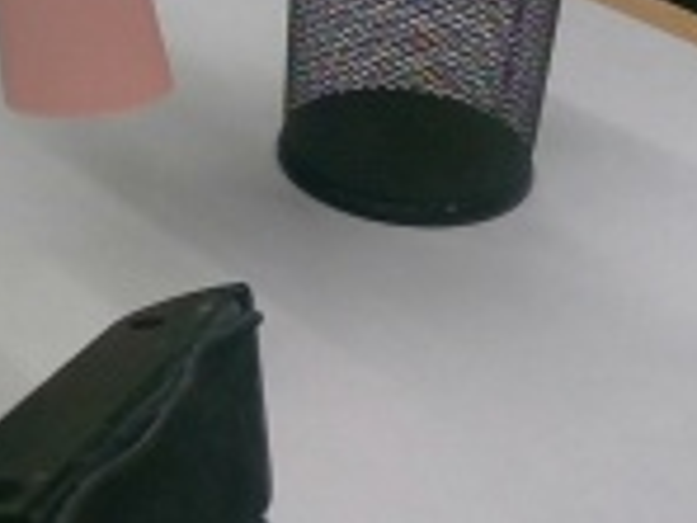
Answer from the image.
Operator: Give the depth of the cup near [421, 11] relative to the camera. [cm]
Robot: 27.8cm, roughly.
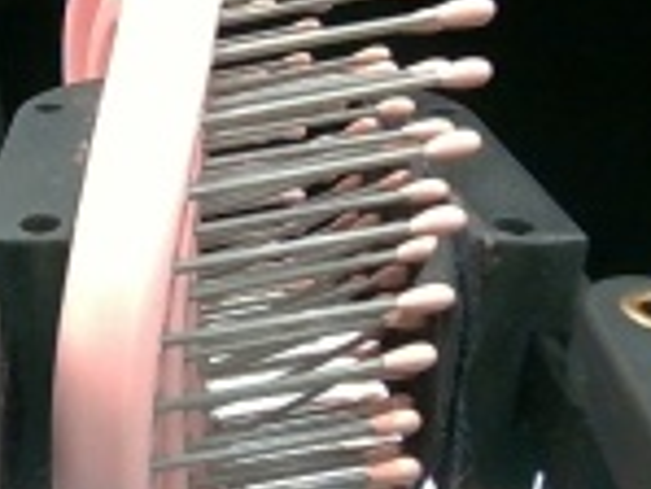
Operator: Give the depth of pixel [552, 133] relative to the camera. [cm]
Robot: 127.3cm, roughly.
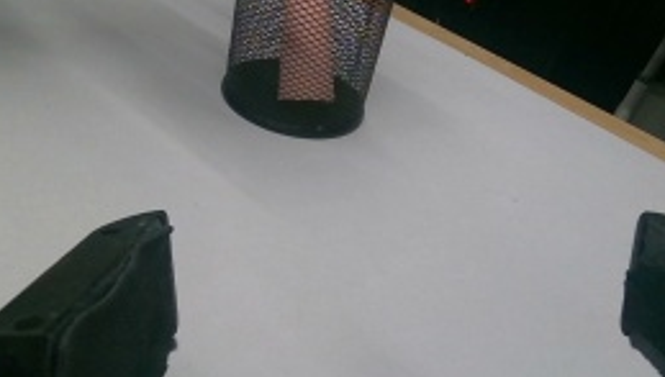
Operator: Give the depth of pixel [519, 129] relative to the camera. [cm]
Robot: 37.4cm, roughly.
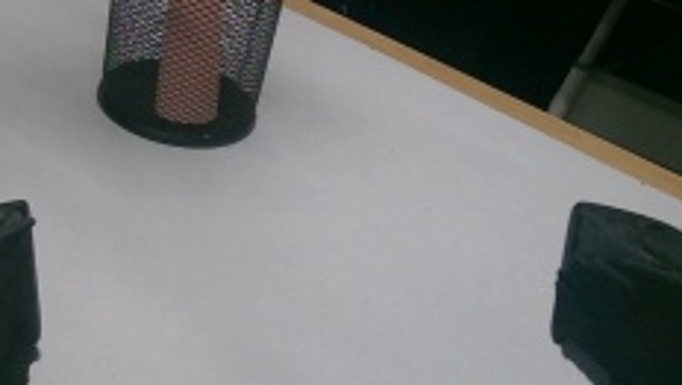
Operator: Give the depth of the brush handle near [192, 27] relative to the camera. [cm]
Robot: 26.8cm, roughly.
